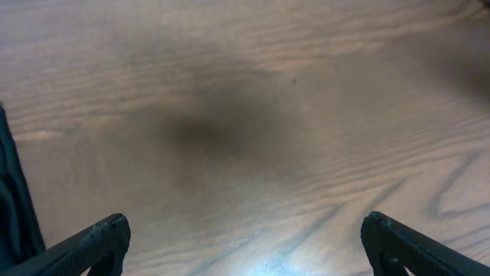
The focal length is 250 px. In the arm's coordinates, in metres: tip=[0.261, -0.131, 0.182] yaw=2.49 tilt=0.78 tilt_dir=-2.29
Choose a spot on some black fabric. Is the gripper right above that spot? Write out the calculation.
Black fabric: pixel (21, 238)
Going straight down, the gripper lands at: (233, 223)
Offset right in the picture ≈ -0.206 m
Offset up in the picture ≈ -0.016 m
Picture right, in the arm's axes = (cos(yaw), sin(yaw)) = (cos(2.49), sin(2.49)) = (-0.795, 0.606)
Picture up, in the arm's axes = (-sin(yaw), cos(yaw)) = (-0.606, -0.795)
Move = offset right × picture right + offset up × picture up = -0.206 × (-0.795, 0.606) + (-0.016) × (-0.606, -0.795) = (0.173, -0.112) m
Target = tip + move = (0.261, -0.131) + (0.173, -0.112) = (0.434, -0.243) m
Distance to move = √(0.173² + (-0.112)²) = 0.206 m
Lined up (within 0.02 m)? 0.206 ≥ 0.02, so no
